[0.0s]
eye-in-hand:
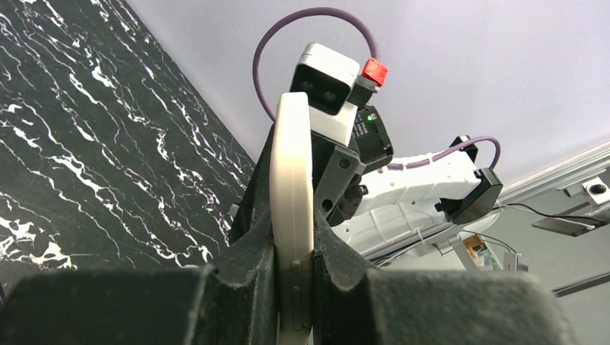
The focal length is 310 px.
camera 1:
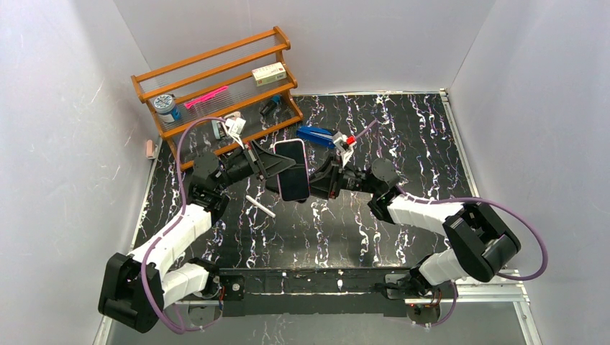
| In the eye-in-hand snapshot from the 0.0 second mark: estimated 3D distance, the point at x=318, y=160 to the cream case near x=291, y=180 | 15.1 cm. |
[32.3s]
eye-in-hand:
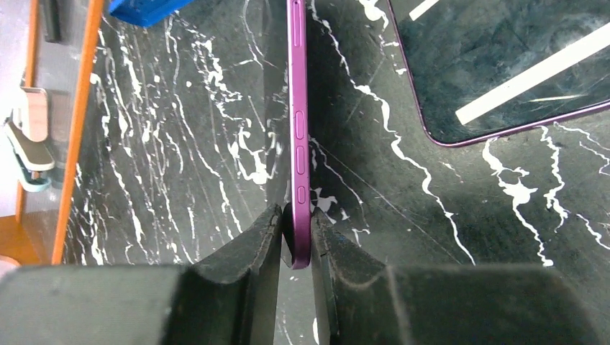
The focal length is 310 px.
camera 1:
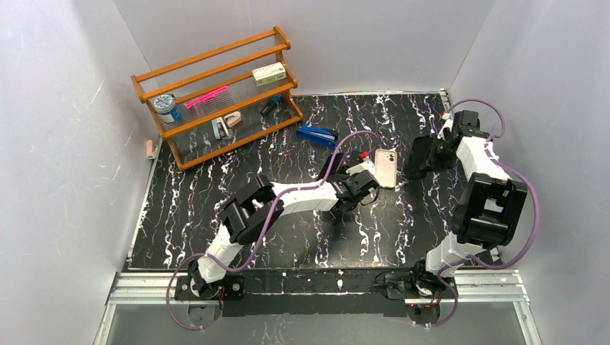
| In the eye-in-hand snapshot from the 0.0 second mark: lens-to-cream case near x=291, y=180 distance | 8.5 cm. |
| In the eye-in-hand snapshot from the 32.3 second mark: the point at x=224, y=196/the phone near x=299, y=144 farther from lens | The point at x=224, y=196. |
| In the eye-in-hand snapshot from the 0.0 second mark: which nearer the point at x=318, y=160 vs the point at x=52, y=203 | The point at x=318, y=160. |
